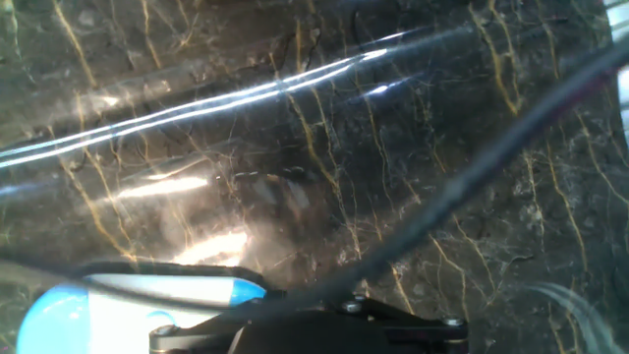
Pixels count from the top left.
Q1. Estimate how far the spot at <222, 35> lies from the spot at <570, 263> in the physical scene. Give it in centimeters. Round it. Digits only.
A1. 31

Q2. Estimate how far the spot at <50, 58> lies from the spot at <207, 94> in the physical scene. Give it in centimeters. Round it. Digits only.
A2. 9

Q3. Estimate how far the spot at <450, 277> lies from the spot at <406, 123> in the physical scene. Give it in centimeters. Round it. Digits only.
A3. 12

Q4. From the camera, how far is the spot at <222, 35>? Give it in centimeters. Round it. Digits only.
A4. 28

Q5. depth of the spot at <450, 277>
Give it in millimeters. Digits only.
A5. 338

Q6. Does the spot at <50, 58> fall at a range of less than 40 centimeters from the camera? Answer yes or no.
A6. Yes.

